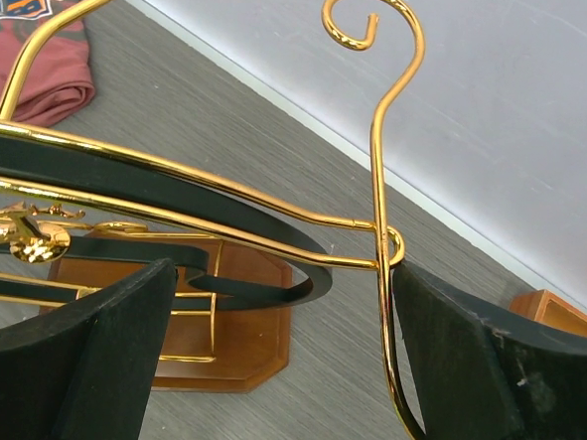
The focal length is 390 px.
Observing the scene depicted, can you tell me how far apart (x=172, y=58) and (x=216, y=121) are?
0.331 ft

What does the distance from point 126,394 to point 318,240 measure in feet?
0.999

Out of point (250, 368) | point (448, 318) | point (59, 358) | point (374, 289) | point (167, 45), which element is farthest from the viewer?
point (167, 45)

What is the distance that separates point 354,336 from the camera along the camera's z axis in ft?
1.217

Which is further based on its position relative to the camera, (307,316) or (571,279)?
(571,279)

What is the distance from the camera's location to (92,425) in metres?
0.088

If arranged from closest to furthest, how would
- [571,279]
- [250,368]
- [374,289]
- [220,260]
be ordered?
[250,368] → [220,260] → [374,289] → [571,279]

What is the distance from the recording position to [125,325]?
10.5cm

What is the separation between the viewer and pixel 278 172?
42.2cm

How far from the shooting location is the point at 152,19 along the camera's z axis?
1.548 ft

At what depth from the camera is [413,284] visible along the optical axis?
4.91 inches

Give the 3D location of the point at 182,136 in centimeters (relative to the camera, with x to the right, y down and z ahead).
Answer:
(-12.0, -9.0, 41.9)

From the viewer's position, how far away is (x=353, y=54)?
37.3 centimetres

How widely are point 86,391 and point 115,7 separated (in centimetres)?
51.4

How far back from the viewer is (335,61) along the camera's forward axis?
1.285 ft

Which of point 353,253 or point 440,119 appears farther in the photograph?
point 353,253

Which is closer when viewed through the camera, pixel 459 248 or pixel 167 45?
pixel 459 248

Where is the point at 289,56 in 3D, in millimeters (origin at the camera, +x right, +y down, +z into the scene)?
(-4, -179, 425)

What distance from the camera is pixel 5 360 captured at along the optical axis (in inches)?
2.38

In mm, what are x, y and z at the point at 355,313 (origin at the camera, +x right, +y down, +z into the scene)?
(60, 91, 379)

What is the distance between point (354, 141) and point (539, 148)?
189mm

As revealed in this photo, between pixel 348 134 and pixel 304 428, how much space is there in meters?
0.310

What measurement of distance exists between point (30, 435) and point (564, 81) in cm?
35.0
